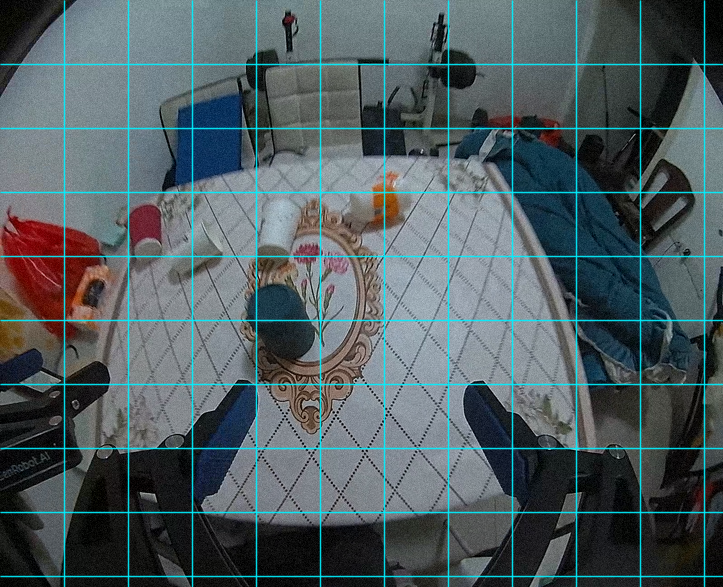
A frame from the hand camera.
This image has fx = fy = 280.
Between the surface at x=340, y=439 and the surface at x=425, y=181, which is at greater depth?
the surface at x=425, y=181
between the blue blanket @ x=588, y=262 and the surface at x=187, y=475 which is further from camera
the blue blanket @ x=588, y=262
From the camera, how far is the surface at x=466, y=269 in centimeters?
44.4 cm
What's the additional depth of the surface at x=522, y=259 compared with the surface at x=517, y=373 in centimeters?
9.5 cm
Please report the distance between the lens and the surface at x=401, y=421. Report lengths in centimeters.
33.7 cm
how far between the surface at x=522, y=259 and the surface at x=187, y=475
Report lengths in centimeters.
55.4 cm
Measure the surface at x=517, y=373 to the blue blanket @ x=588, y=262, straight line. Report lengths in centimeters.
90.4 cm
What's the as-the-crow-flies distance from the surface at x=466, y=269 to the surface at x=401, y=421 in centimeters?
26.7 cm
